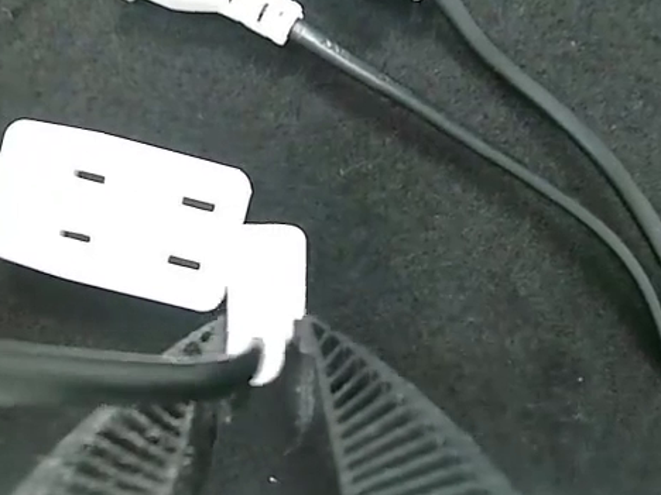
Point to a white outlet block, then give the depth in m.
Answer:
(112, 215), 0.123 m

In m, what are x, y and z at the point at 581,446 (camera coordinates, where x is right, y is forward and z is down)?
(0.059, 0.151, 0.047)

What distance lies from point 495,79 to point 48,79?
0.10 meters

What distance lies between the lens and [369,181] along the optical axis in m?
0.15

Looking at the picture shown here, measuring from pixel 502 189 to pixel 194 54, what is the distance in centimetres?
7.6

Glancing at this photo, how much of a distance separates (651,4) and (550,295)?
0.07 m

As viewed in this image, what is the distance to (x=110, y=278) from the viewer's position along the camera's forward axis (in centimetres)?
12.3

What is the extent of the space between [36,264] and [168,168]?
0.103 feet

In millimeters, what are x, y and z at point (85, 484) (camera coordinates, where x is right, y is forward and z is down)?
(-33, 84, 32)

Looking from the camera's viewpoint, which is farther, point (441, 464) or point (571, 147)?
point (571, 147)

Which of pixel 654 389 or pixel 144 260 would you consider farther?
pixel 654 389

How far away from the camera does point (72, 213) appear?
0.401ft

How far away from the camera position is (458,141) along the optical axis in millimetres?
147

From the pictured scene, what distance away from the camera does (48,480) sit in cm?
8.4

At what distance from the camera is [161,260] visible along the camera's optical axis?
0.407ft

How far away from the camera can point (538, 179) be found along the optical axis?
0.485 ft

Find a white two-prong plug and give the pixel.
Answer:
(269, 295)

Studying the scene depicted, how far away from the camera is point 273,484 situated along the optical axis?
14.3 cm
